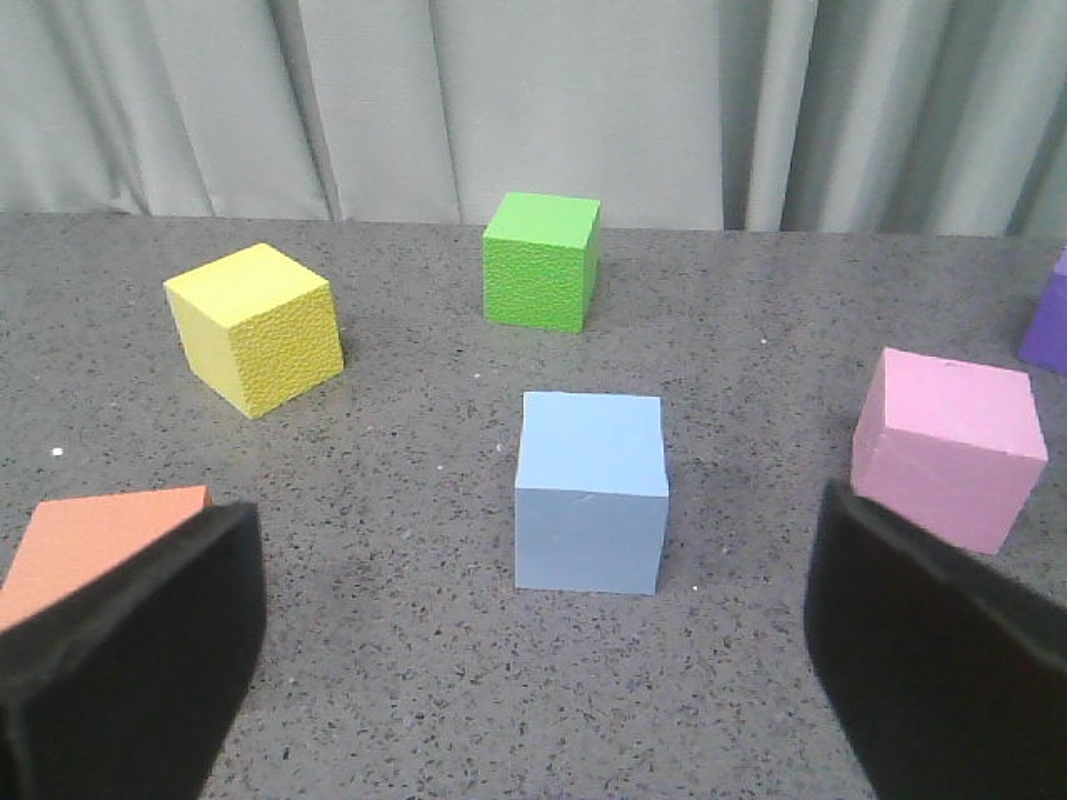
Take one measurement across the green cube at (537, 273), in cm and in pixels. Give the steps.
Actual size ≈ 8.1 cm
Endpoints: (533, 325), (545, 196)
Apparent size = √((545 - 533)² + (325 - 196)²) = 130 px
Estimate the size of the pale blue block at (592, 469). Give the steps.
Actual size ≈ 8.2 cm
Endpoints: (587, 591), (596, 396)
Apparent size = √((596 - 587)² + (591 - 396)²) = 195 px
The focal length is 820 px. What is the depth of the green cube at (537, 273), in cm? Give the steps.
Depth = focal length · actual size / apparent size = 820 · 8.1 / 130 = 51.1 cm
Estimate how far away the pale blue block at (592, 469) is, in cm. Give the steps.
Depth = focal length · actual size / apparent size = 820 · 8.2 / 195 = 34.5 cm
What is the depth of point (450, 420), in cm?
43.5
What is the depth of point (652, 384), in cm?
46.0
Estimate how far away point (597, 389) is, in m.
0.457
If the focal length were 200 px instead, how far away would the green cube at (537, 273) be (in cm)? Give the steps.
Depth = focal length · actual size / apparent size = 200 · 8.1 / 130 = 12.5 cm
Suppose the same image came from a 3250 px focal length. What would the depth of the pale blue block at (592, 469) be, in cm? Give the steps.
Depth = focal length · actual size / apparent size = 3250 · 8.2 / 195 = 136.7 cm
